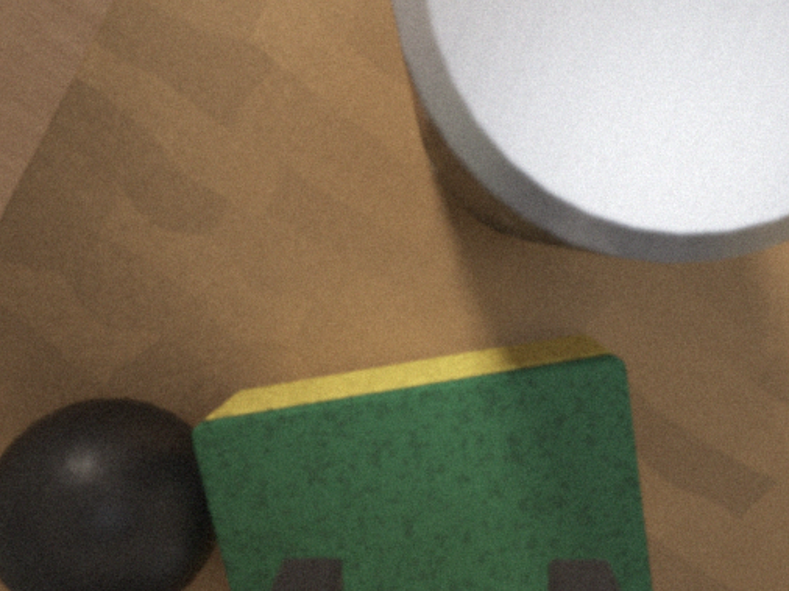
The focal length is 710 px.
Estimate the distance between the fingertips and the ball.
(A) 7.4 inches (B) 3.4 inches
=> B
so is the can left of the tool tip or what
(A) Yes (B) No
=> B
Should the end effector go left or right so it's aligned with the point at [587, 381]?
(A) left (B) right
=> B
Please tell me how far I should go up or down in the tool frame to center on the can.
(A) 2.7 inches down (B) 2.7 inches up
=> B
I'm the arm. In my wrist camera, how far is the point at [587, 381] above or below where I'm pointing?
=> 0.7 inches up
